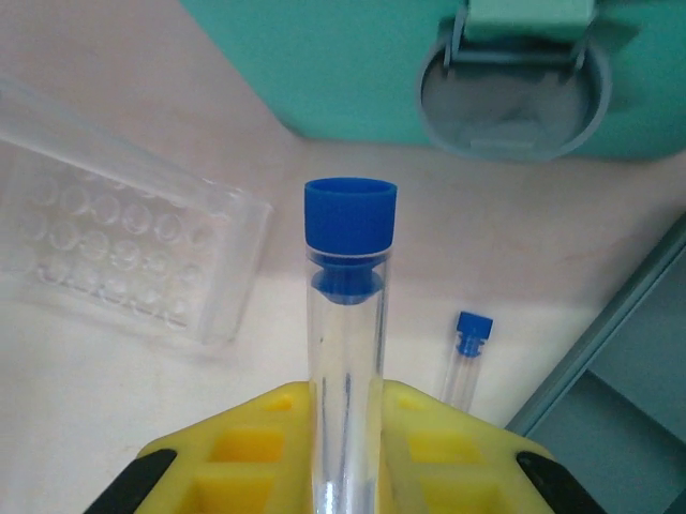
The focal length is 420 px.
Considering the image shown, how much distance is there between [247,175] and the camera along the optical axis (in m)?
0.24

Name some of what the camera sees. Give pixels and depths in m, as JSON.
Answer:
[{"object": "test tube", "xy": [348, 305], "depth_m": 0.071}, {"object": "rack", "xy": [118, 252], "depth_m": 0.245}]

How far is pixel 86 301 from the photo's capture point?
24.6 cm

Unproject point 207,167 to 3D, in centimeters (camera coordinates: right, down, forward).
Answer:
(-7.7, -5.1, 24.1)

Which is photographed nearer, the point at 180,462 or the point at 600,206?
the point at 180,462

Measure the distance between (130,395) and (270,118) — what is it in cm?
17.6

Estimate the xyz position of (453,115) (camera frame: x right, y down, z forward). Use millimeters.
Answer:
(32, -40, 118)

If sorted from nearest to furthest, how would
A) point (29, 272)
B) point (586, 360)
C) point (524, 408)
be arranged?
1. point (586, 360)
2. point (524, 408)
3. point (29, 272)

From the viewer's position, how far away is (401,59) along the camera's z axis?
0.13 m

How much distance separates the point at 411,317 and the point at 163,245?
0.475ft

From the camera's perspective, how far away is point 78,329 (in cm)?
24.5

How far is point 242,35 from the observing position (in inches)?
5.12

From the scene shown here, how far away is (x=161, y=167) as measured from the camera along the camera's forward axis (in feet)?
0.81

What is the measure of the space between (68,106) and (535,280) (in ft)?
0.96

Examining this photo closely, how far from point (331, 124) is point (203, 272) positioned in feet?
0.35

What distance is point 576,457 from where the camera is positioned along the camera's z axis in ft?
0.63

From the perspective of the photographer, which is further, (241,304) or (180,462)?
(241,304)

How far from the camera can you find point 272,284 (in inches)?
8.98
